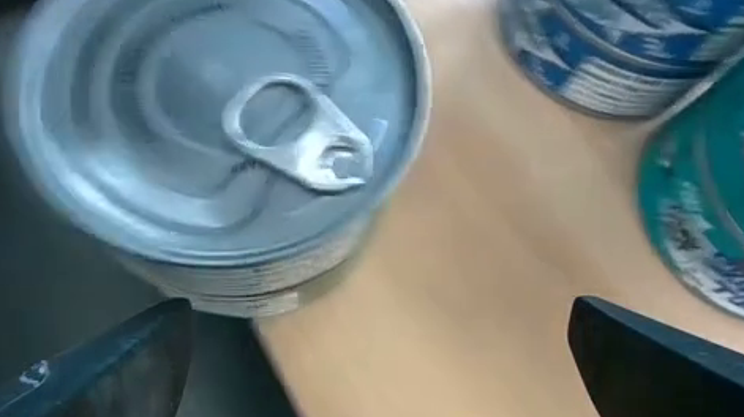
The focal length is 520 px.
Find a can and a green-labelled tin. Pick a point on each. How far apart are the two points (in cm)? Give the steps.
Can: pixel (218, 150), depth ≈ 10.7 cm
Green-labelled tin: pixel (714, 261), depth ≈ 15.3 cm
Difference across the image ≈ 13.9 cm
Depth difference = 15.3 - 10.7 = 4.6 cm
Total distance = √(difference across the image² + depth difference²) = √(13.9² + 4.6²) = 14.6 cm
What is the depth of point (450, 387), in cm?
15.3
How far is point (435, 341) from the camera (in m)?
0.16
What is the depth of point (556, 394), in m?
0.15
